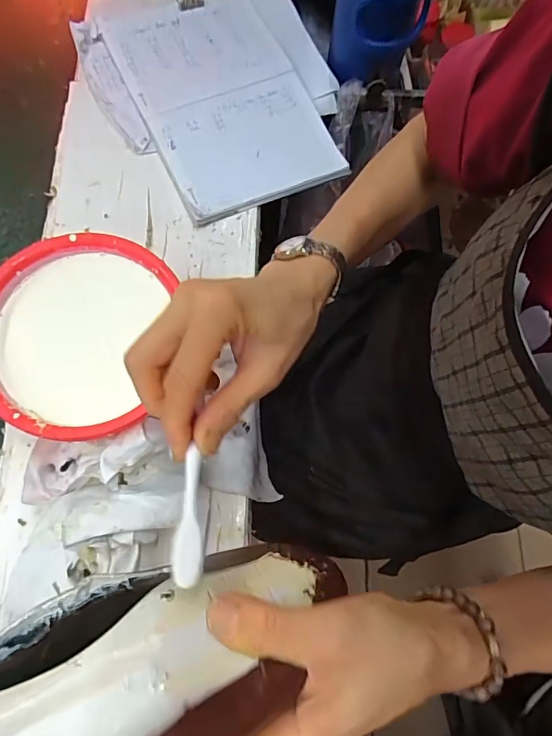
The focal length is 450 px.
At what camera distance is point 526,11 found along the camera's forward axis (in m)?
0.270

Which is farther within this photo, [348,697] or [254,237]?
[254,237]

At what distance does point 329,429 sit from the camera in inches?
20.34

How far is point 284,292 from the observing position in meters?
0.270

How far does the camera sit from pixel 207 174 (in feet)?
1.755

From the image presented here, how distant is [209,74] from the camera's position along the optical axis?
1.886ft

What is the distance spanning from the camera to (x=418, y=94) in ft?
2.011

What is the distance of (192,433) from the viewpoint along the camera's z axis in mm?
257

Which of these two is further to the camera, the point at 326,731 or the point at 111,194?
the point at 111,194

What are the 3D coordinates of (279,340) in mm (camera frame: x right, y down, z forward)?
(2, -15, 267)

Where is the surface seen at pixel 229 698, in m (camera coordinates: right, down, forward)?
(-0.020, 0.141, 0.189)

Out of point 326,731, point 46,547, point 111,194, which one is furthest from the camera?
point 111,194

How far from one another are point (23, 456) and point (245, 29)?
23.50 inches

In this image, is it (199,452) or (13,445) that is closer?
(199,452)

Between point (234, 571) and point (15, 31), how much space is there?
1.040 metres

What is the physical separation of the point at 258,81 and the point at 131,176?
20.8cm

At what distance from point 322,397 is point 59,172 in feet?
1.324

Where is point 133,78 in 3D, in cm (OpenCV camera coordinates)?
(-18.0, -36.2, 57.4)

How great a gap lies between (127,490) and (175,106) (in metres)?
0.457

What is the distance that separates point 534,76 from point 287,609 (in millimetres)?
313

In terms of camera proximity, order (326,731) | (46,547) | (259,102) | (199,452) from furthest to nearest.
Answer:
(259,102) → (46,547) → (199,452) → (326,731)

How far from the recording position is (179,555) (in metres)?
0.226

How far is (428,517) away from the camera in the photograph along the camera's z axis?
46.5 centimetres
